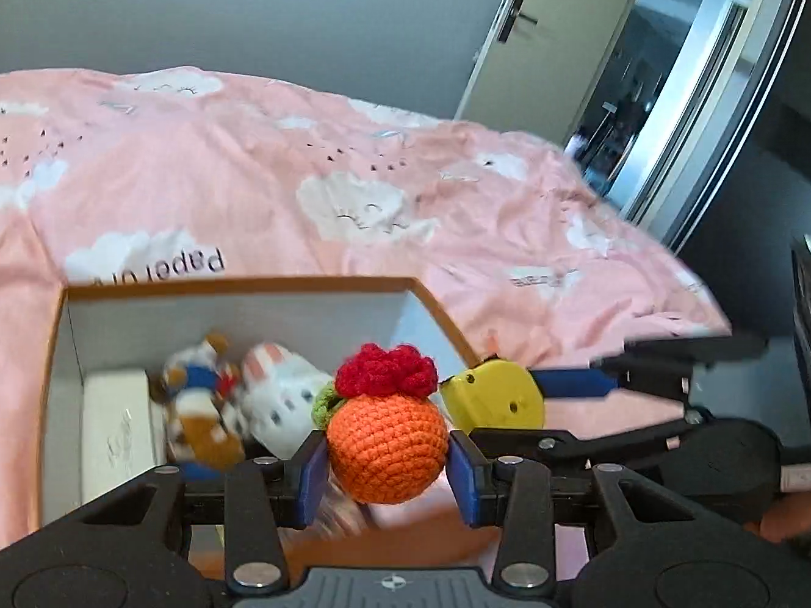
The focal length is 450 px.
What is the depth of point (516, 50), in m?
1.602
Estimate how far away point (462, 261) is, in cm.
56.8
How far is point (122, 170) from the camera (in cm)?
39.6
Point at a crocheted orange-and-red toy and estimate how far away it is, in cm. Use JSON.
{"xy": [389, 433], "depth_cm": 12.0}
